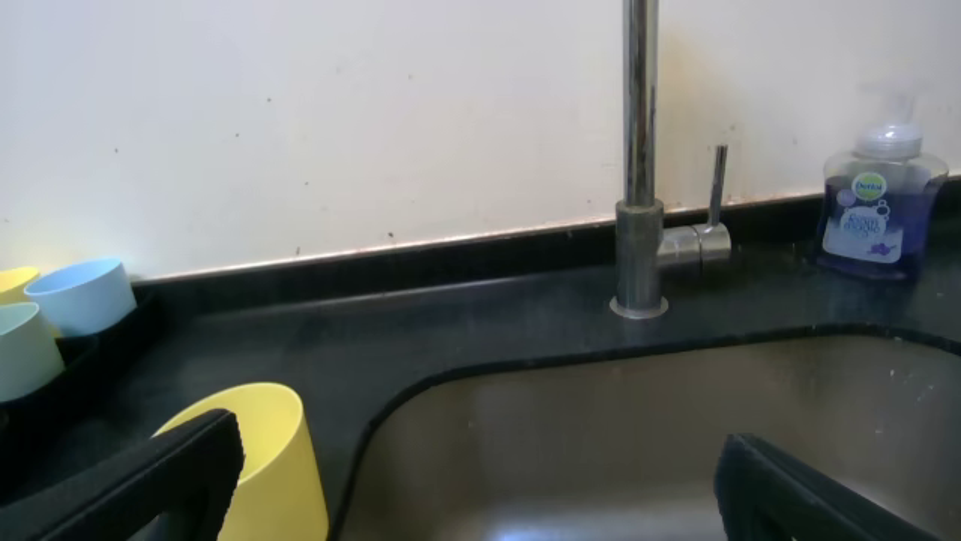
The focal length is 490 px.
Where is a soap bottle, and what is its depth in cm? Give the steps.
Pixel: (886, 179)
Opposite edges: (856, 274), (909, 89)
Apparent size = sqrt((909 - 856)^2 + (274 - 89)^2) = 192 px
Physical size ≈ 16.2 cm
Distance = focal length * physical size / apparent size = 490 * 16.2 / 192 = 41.3 cm
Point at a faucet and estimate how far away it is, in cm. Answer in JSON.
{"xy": [655, 248], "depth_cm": 39.4}
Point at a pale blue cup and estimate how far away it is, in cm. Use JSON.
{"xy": [81, 293], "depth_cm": 45.1}
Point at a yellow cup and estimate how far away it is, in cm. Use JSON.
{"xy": [278, 508], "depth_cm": 22.4}
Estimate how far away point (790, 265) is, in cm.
46.3
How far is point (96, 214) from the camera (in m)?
0.507
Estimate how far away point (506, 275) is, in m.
0.517
